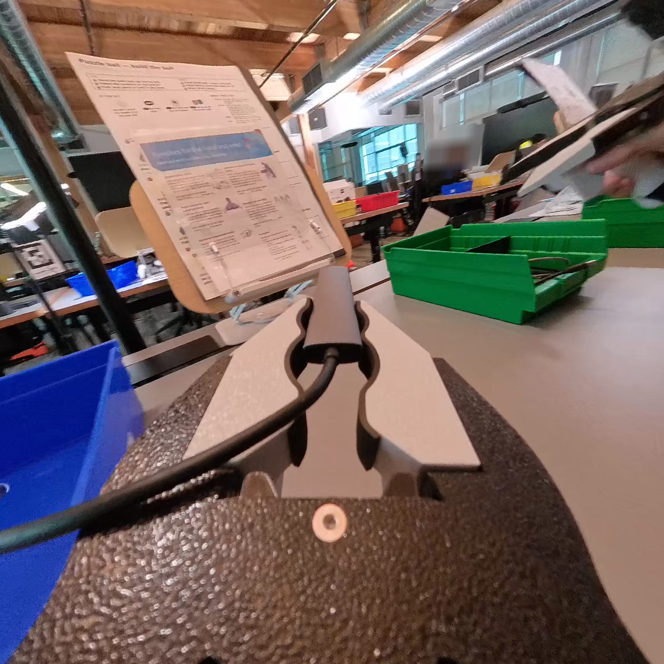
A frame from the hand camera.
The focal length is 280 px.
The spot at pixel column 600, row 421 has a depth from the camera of 9.3 inches.
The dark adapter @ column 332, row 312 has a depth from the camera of 4.7 inches.
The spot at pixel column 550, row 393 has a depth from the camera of 10.8 inches.
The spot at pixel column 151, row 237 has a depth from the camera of 16.4 inches.
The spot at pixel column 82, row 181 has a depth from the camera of 47.3 inches.
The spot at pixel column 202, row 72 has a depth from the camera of 20.9 inches.
